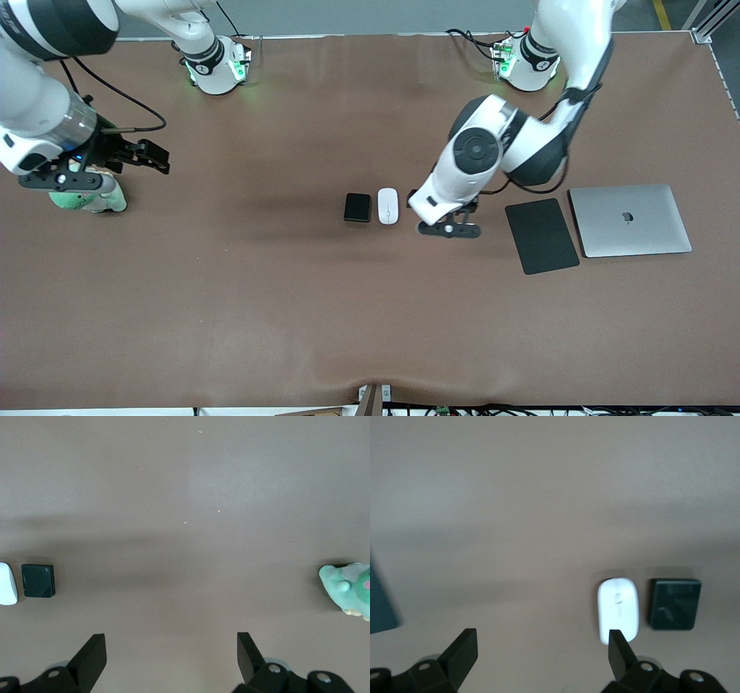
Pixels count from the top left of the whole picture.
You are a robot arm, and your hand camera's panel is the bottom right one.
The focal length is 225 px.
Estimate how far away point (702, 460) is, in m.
0.311
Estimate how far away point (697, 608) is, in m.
0.353
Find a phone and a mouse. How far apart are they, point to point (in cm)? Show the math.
Phone: at (675, 604), depth ≈ 34.8 cm
Mouse: at (618, 609), depth ≈ 33.4 cm
Gap across the image ≈ 9.3 cm
Depth gap = 34.8 - 33.4 = 1.4 cm
Straight-line distance = √(gap across the image² + depth gap²) = √(9.3² + 1.4²) = 9.4 cm
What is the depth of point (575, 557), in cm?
33.8
